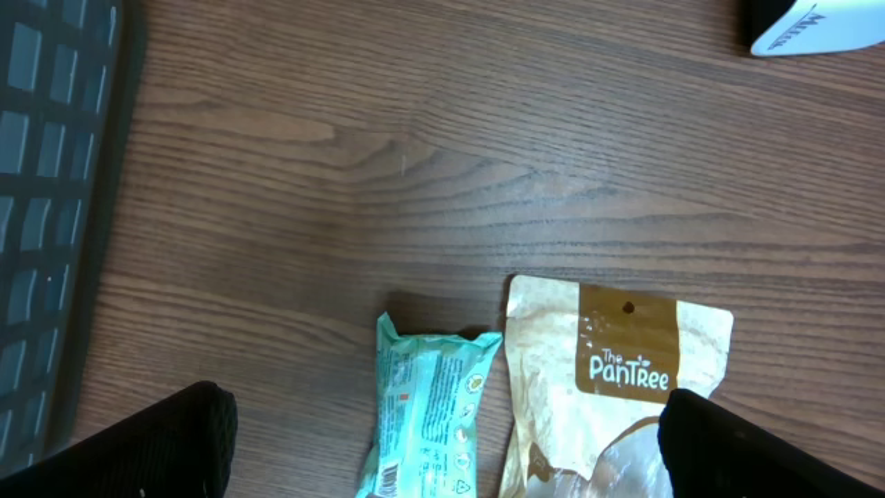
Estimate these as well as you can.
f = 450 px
Depth-wise, along the approach, the green packet lies in front of the fingers by 14 cm.
Measured along the approach axis, the fingertips are short of the PanTree pouch at x=606, y=346 by 15 cm.
In this image, the PanTree pouch at x=606, y=346 sits on the gripper's right.
